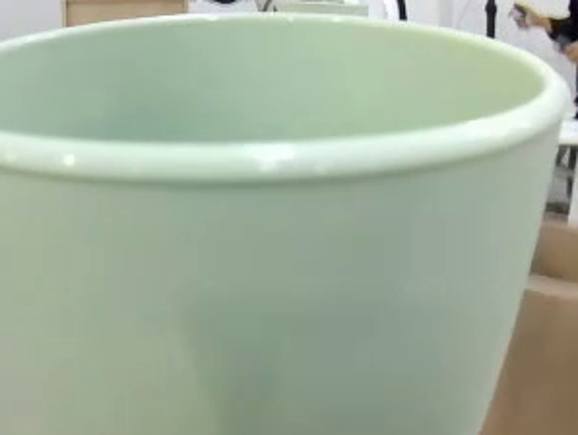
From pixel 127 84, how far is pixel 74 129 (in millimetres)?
12

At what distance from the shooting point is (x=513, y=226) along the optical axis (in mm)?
67

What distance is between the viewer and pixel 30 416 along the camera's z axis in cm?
6.9

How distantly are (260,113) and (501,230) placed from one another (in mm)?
65

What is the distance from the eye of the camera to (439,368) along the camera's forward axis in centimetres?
6.9

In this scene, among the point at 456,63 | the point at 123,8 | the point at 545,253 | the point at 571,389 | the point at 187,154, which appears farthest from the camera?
the point at 123,8

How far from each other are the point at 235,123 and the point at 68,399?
0.068 meters

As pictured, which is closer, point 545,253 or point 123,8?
point 545,253

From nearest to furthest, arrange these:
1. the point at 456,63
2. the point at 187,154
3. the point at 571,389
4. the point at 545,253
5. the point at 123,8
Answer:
the point at 187,154
the point at 456,63
the point at 571,389
the point at 545,253
the point at 123,8

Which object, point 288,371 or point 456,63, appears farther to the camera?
point 456,63

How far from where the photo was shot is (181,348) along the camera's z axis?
59mm

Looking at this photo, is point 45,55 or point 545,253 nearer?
point 45,55

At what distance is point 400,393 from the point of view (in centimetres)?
6.8

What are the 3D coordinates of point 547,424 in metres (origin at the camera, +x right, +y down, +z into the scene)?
(0.105, 0.080, 0.261)

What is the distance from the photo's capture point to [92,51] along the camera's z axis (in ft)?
0.357

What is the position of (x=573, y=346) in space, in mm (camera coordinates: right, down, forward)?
(107, 47, 247)

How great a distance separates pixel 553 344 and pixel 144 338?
0.223m

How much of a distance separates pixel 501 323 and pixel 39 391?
50 millimetres

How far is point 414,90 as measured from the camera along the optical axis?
0.358ft

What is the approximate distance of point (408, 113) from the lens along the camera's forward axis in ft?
0.363

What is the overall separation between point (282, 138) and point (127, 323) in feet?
0.229

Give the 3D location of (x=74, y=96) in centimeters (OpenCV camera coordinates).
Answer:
(-3.4, -2.0, 10.8)

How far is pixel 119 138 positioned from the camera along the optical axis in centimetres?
11.4
